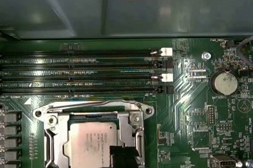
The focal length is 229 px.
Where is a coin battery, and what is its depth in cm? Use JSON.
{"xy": [224, 83], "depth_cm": 19.3}
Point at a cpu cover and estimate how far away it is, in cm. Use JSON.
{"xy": [53, 139], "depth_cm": 18.8}
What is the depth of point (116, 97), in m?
0.20
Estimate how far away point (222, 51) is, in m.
0.20
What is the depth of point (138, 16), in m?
0.13
